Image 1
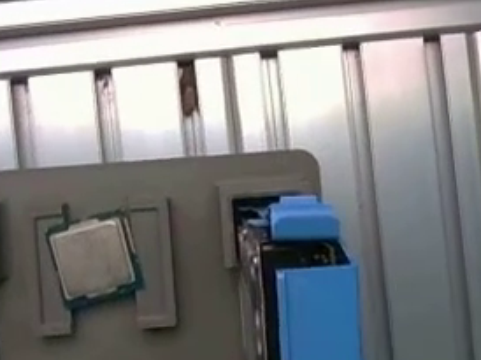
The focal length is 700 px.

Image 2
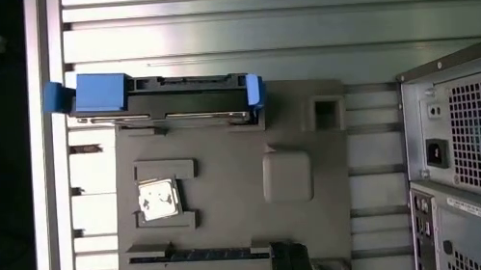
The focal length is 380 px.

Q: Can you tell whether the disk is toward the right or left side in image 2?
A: left
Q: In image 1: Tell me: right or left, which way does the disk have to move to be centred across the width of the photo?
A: left
